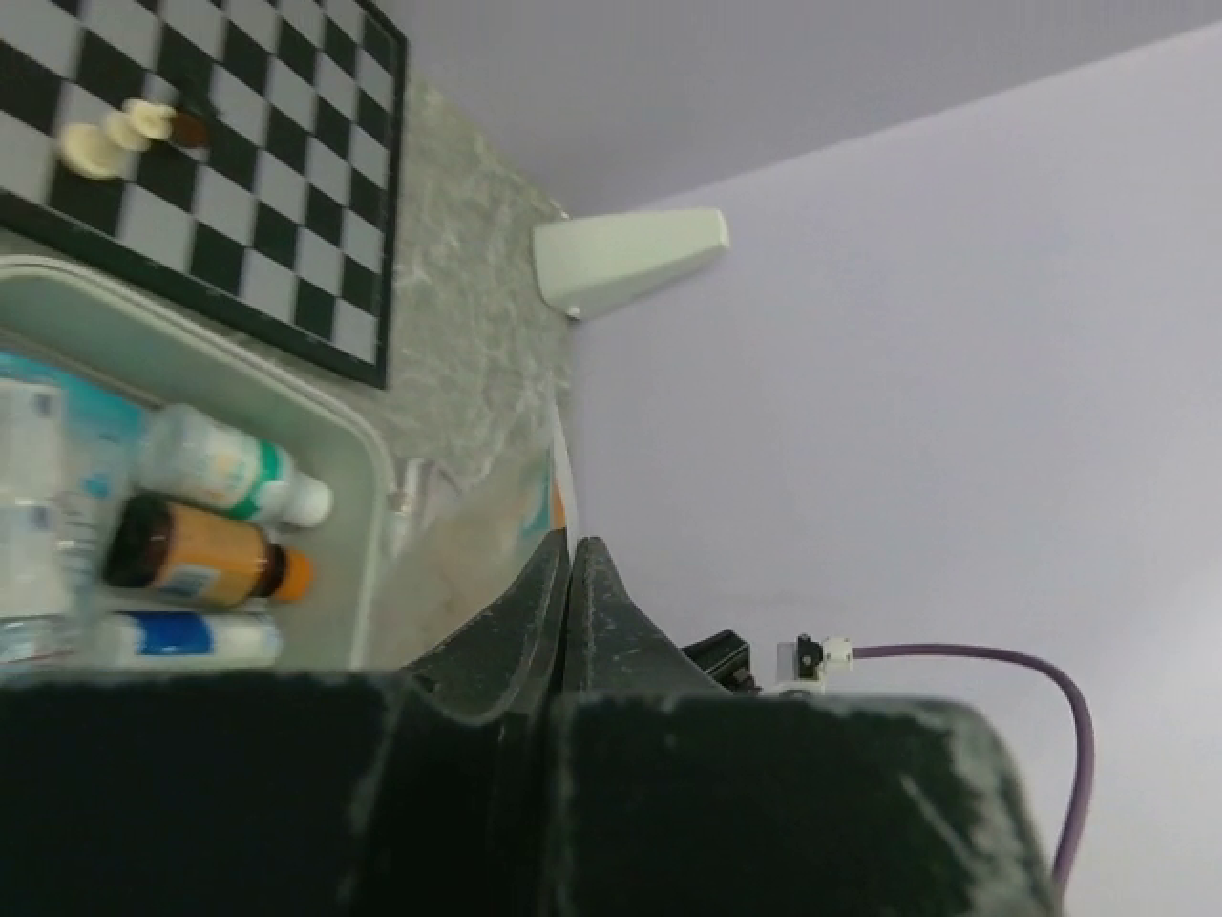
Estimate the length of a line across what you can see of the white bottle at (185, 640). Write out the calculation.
Real span ≈ 8.8 cm
Edge pixels: (92, 640), (281, 640)
Span in pixels = 281 - 92 = 189 px
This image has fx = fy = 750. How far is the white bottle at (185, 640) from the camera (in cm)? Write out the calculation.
Depth = focal length * real span / span in pixels = 750 * 8.8 / 189 = 34.9 cm
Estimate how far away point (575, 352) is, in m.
0.870
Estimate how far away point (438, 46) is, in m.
0.642
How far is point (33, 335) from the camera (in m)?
0.324
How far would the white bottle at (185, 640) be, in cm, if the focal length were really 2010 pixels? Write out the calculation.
Depth = focal length * real span / span in pixels = 2010 * 8.8 / 189 = 93.6 cm
